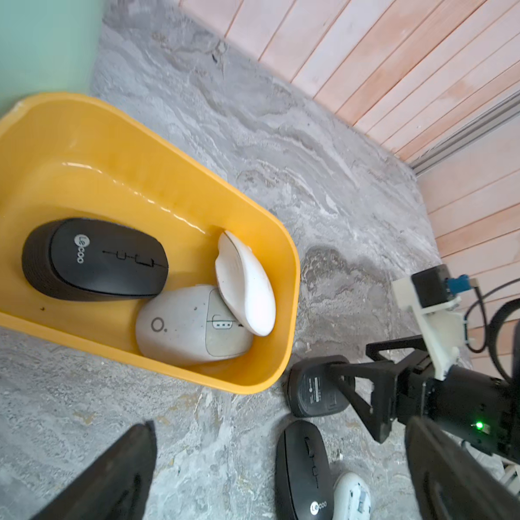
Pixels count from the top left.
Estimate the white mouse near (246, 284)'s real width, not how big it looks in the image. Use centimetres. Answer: About 4.5 cm.
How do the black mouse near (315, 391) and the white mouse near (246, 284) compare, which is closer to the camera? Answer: The white mouse is the nearer one.
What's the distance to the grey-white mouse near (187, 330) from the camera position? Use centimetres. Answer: Estimated at 23.5 cm.
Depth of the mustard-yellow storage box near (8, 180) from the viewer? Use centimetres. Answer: It's roughly 20.1 cm from the lens.
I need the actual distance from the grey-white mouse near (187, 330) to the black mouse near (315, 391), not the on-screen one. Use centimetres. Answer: About 15.4 cm.
